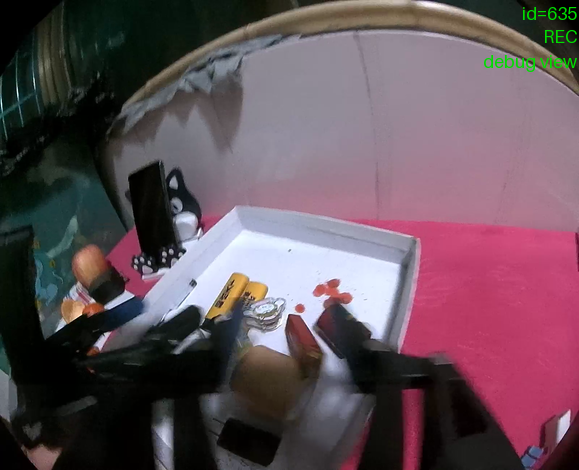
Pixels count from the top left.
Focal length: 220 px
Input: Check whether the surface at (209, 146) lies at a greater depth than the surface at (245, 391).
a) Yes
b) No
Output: a
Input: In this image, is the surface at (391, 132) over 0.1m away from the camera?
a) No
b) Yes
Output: b
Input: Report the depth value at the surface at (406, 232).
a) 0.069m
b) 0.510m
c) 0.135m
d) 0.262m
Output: d
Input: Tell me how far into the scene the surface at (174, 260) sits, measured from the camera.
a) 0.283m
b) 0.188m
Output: a
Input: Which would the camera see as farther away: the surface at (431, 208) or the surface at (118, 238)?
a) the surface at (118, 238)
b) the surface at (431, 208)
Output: a
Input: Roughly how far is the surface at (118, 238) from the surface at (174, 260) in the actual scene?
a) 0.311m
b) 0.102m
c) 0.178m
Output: a
